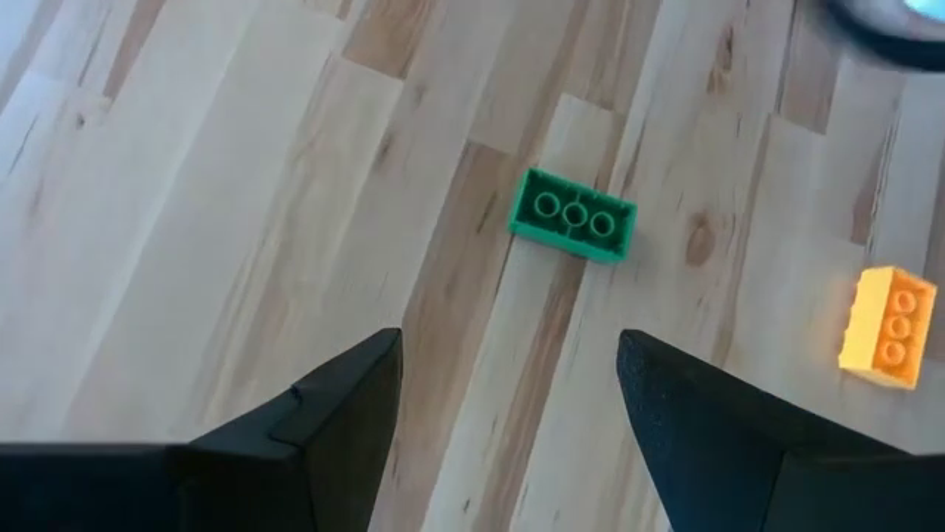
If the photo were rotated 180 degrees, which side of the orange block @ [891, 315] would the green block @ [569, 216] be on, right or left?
right
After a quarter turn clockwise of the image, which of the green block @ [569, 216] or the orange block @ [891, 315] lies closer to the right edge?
the green block
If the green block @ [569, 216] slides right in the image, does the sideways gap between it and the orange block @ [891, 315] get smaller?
yes
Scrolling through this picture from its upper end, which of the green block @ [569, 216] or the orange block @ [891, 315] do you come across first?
the green block
